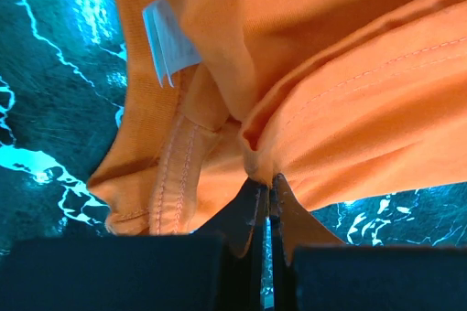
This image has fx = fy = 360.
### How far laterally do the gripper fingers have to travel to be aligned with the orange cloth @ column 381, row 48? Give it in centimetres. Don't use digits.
Right by four centimetres.

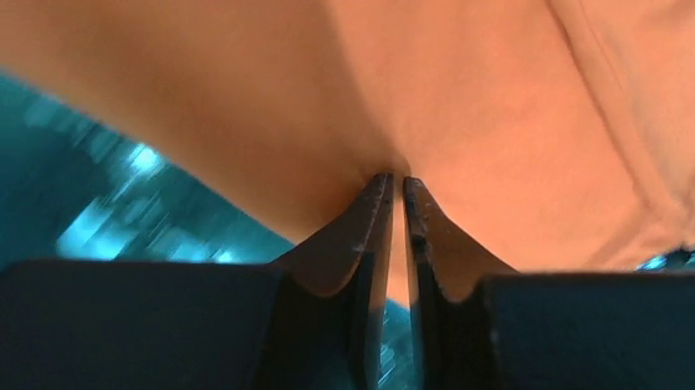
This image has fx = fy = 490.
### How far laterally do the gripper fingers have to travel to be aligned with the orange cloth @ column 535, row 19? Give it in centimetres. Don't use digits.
Right by four centimetres.

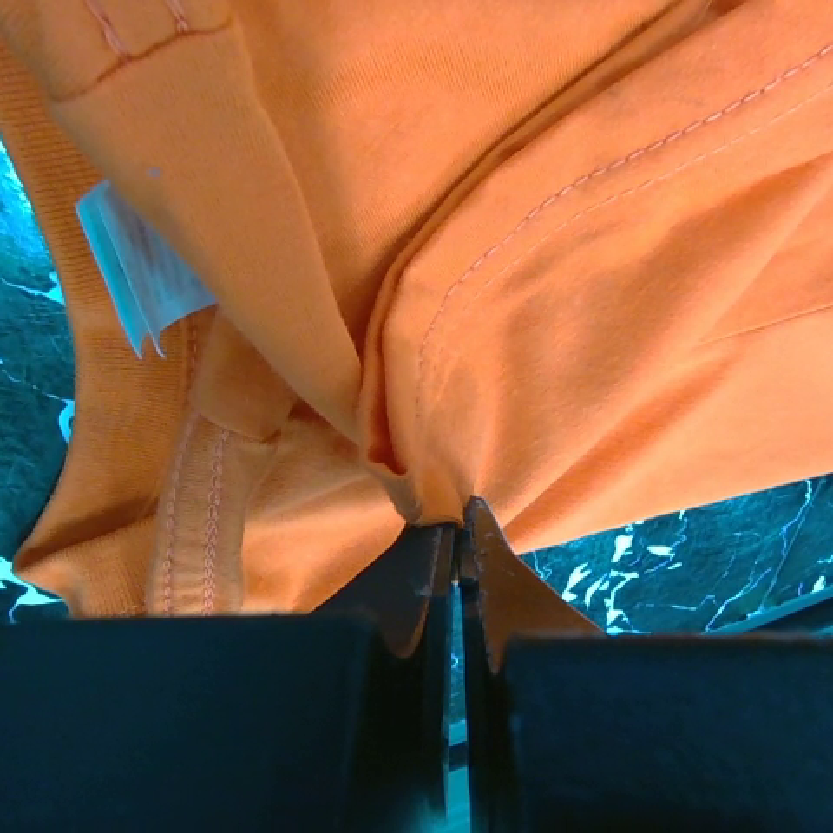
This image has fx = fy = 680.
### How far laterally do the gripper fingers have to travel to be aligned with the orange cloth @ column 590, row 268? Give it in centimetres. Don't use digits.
Right by three centimetres.

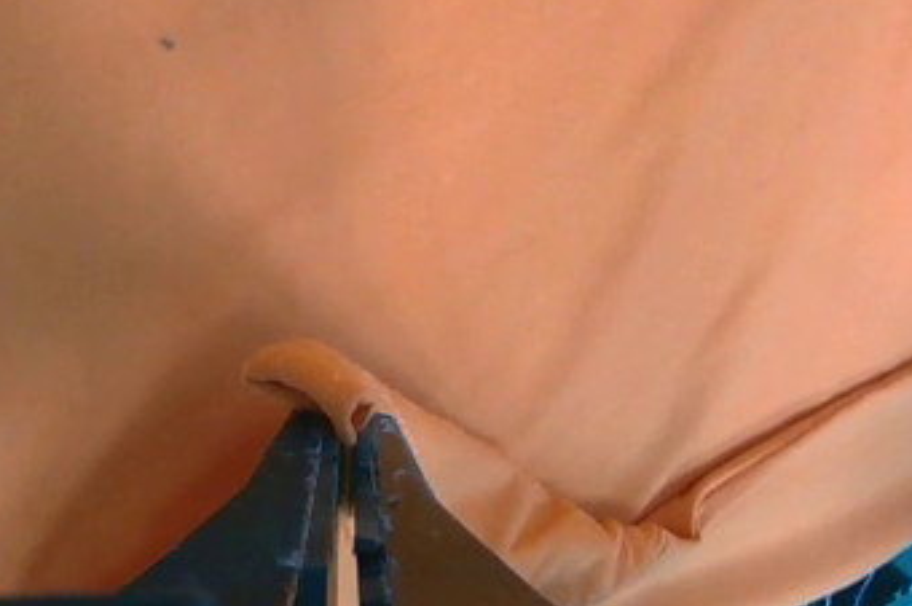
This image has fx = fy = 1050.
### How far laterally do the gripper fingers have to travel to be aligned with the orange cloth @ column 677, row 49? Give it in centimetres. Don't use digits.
Right by six centimetres.

